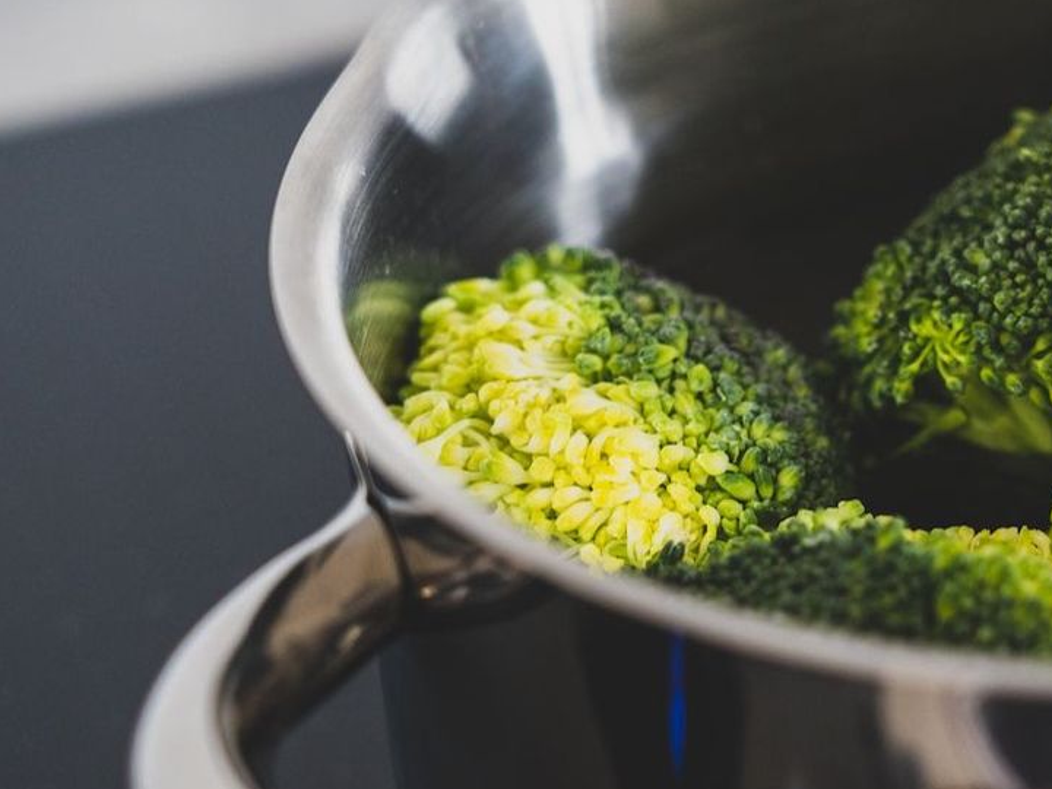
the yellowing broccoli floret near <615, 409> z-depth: 34 cm
